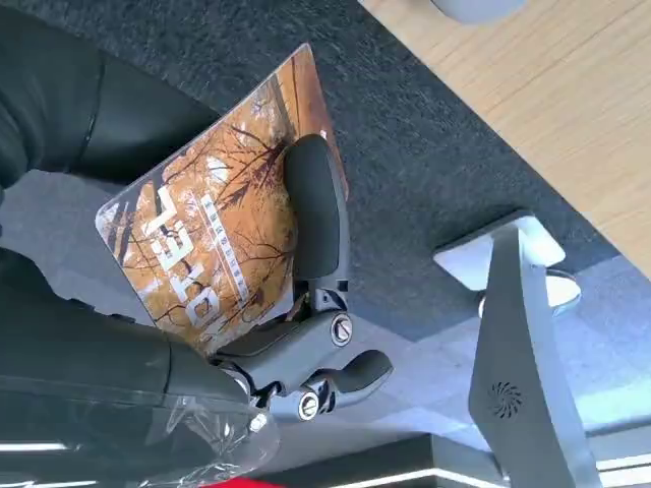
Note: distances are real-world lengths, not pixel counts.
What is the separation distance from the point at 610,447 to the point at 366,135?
10.490 ft

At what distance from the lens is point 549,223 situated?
56.53 inches

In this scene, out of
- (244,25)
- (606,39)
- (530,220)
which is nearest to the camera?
(606,39)

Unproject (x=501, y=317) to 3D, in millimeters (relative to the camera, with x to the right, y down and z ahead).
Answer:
(498, 209, 1263)

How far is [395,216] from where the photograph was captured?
4.620 ft

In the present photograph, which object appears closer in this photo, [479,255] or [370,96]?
[370,96]

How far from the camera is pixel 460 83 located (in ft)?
0.63

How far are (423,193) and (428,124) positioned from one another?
24.8 cm

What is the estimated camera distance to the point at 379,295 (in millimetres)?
1770

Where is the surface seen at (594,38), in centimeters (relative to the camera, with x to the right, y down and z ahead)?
(10.6, -8.2, 17.8)

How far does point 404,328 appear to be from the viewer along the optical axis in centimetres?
198.7

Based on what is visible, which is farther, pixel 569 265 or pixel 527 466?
pixel 569 265

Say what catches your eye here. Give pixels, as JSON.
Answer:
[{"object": "card", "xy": [213, 244]}]

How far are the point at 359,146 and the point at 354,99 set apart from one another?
148mm

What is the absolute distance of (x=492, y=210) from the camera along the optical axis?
4.559ft

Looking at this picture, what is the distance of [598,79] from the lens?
7.56 inches

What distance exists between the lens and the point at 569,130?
213 mm

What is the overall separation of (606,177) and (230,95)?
968 mm
